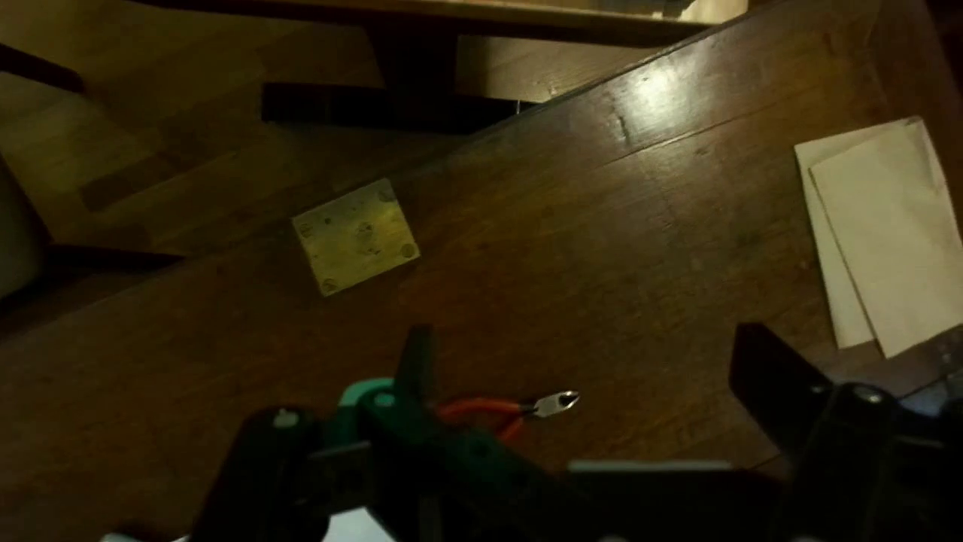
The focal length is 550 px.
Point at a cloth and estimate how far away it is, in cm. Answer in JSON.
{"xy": [891, 236], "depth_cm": 45.7}
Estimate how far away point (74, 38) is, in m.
1.138
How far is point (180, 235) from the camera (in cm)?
117.2
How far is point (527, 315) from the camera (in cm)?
44.3
